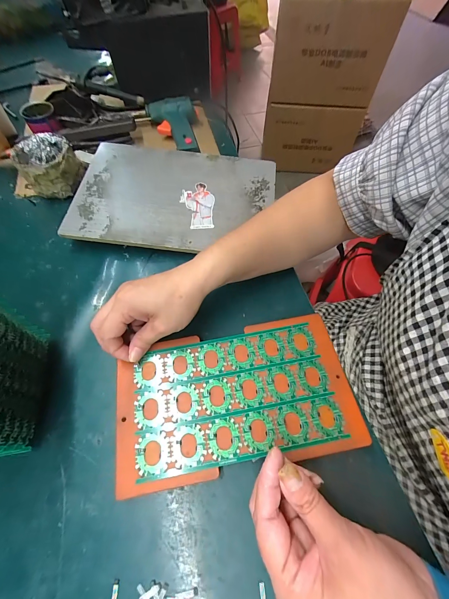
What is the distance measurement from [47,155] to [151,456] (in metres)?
0.434

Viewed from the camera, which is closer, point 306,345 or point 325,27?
point 306,345

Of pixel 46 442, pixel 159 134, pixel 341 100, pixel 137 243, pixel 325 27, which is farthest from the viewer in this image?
pixel 341 100

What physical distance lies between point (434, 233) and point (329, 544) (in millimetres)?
233

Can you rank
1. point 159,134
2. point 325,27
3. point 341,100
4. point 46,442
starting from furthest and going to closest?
point 341,100 > point 325,27 > point 159,134 > point 46,442

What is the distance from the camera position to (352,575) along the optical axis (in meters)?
0.144

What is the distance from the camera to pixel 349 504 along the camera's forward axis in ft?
0.761

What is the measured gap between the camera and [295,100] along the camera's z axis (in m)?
1.201

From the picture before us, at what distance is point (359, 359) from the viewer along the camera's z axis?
0.306 metres

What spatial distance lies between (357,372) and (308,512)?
0.176m

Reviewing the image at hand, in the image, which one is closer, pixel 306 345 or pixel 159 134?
pixel 306 345

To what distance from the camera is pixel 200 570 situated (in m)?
0.218

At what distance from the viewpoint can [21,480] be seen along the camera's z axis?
25.0 centimetres

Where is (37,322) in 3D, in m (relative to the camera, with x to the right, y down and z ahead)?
(-0.235, 0.029, 0.330)

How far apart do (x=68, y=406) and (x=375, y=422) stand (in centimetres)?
32.6

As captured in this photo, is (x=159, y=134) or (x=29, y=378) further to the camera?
(x=159, y=134)

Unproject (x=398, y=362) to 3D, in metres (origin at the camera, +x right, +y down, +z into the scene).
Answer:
(0.147, 0.053, 0.221)

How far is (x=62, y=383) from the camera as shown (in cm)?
29.5

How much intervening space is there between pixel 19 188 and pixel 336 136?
1.487 meters

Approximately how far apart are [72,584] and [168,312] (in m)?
0.235

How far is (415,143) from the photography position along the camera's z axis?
0.226 meters

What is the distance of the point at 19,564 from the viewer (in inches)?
8.70

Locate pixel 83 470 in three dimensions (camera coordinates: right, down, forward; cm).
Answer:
(-13.6, 16.5, 25.3)
